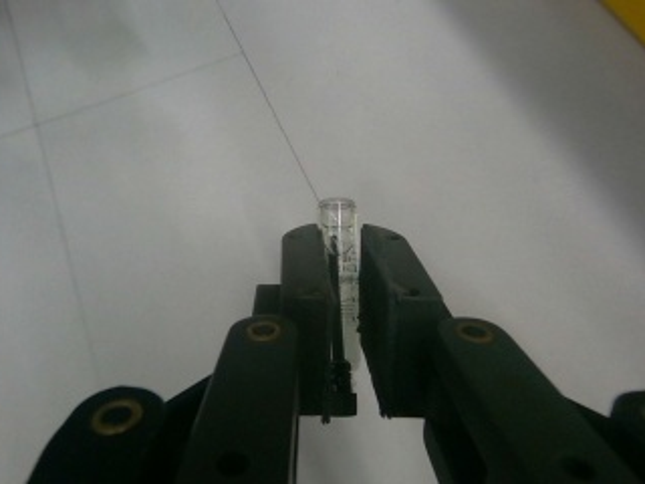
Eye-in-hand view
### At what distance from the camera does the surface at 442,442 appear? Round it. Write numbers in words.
Seven centimetres.

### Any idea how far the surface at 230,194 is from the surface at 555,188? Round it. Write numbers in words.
Twelve centimetres.

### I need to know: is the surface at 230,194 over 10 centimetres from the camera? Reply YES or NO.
YES.

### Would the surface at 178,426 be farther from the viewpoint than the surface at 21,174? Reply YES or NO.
NO.

